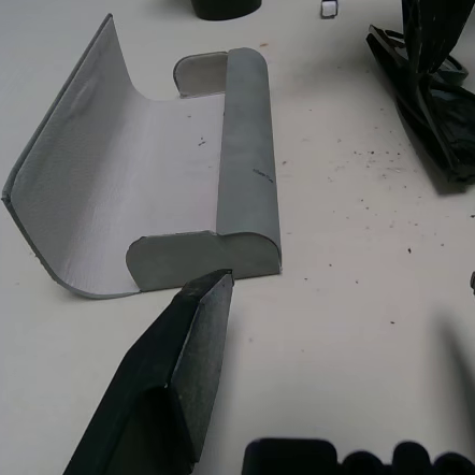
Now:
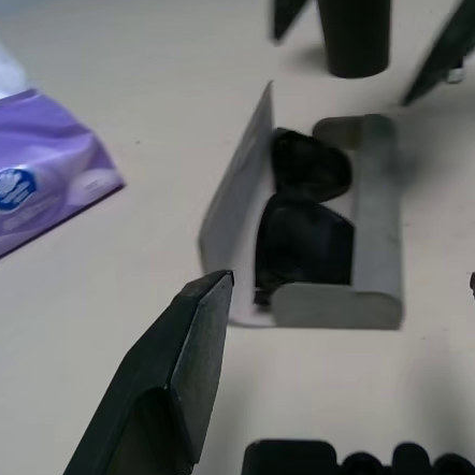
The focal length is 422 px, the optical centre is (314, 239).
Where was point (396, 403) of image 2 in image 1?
[280, 353]
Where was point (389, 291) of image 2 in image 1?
[263, 232]
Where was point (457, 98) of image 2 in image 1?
[330, 33]
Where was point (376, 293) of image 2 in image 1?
[246, 235]
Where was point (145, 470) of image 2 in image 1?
on the gripper
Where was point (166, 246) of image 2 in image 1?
out of view
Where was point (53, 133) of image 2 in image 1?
out of view
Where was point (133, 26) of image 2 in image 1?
out of view
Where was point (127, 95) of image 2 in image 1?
out of view
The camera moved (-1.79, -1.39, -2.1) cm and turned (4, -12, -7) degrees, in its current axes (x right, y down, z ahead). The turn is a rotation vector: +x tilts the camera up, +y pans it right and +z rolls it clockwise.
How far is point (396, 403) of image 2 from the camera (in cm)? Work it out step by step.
Same point in image 1: (280, 353)
Lens distortion: small
With the camera's turn undone = (280, 353) rotated by (-4, 12, 7) degrees = (353, 386)
Disparity in x = 353 - 396 = -43 px
Pixels from centre = 353 - 314 = 39 px
Depth = (focal length * move right - pixels from centre * move ahead) / disparity = (422 * (-1.79) - 39 * (-2.1)) / (-43) = (-755.38 - (-81.9)) / (-43) = -673.48 / (-43) = 15.7 cm
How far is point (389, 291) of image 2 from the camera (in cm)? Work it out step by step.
Same point in image 1: (263, 232)
Lens distortion: small
With the camera's turn undone = (263, 232) rotated by (-4, 12, 7) degrees = (351, 261)
Disparity in x = 351 - 389 = -38 px
Pixels from centre = 351 - 314 = 37 px
Depth = (focal length * move right - pixels from centre * move ahead) / disparity = (422 * (-1.79) - 37 * (-2.1)) / (-38) = (-755.38 - (-77.7)) / (-38) = -677.68 / (-38) = 17.8 cm
